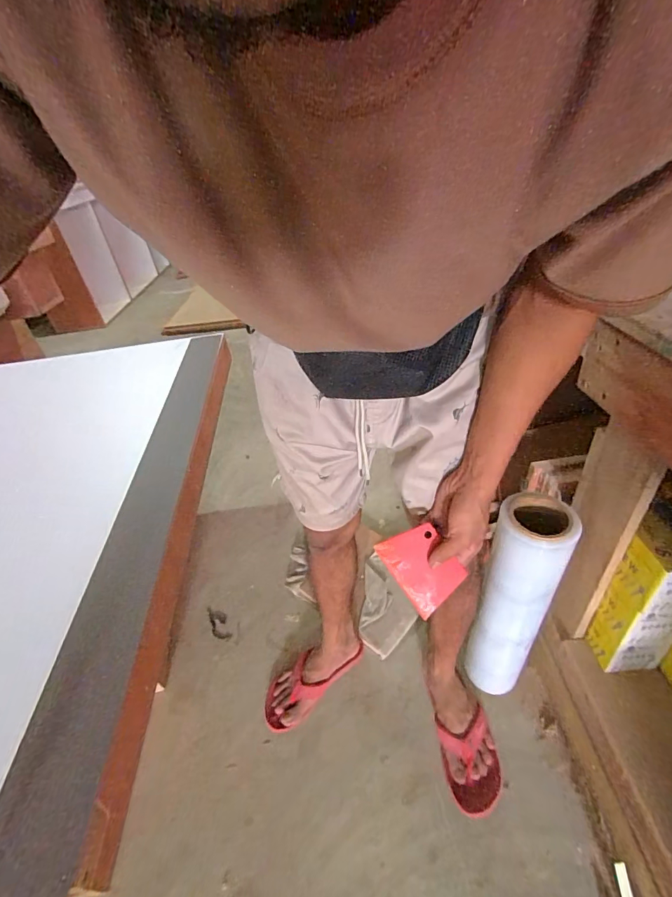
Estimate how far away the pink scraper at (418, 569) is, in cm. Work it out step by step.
Endpoints: (377, 544), (429, 618)
True size ≈ 12.0 cm
Apparent size = √((429 − 377)² + (618 − 544)²) = 90 px
Focal length ≈ 400 px
Distance = focal length × true size ÷ apparent size = 400 × 12.0 ÷ 90 = 53.3 cm
